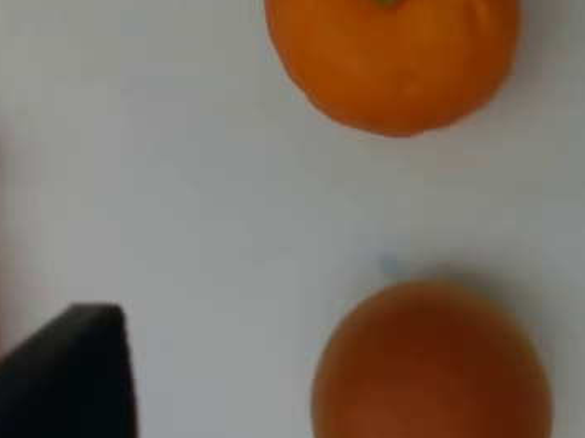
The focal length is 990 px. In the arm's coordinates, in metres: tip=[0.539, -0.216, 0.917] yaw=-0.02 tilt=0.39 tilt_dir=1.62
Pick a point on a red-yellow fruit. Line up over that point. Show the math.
Red-yellow fruit: at (430, 386)
Where the gripper would land: (467, 192)
Offset right in the image: about -0.010 m
Offset up in the image: about -0.045 m
Image right, in the arm's axes = (cos(yaw), sin(yaw)) = (cos(-0.02), sin(-0.02)) = (1.000, -0.020)
Image up, in the arm's axes = (-sin(yaw), cos(yaw)) = (0.020, 1.000)
Move = offset right * image right + offset up * image up = -0.010 * (1.000, -0.020) + (-0.045) * (0.020, 1.000) = (-0.011, -0.045) m
New position = tip + move = (0.539, -0.216) + (-0.011, -0.045) = (0.528, -0.261) m
Length of the move = sqrt((-0.011)^2 + (-0.045)^2) = 0.046 m
Lined up before moving (within 0.02 m)? 0.046 >= 0.02, so no
